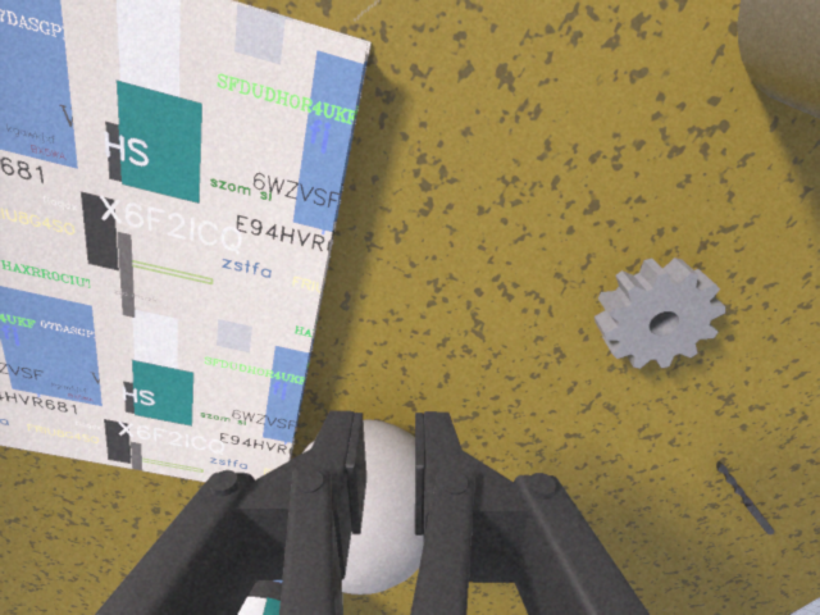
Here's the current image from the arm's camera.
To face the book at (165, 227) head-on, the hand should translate 69mm left and 32mm up.
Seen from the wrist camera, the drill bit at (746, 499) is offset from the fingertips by 154mm right.
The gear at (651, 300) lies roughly 98mm from the fingertips.
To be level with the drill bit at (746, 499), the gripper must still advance 66mm.
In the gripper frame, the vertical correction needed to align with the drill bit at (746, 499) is 98mm down.
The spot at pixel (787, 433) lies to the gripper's right.
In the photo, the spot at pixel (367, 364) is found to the left of the gripper.
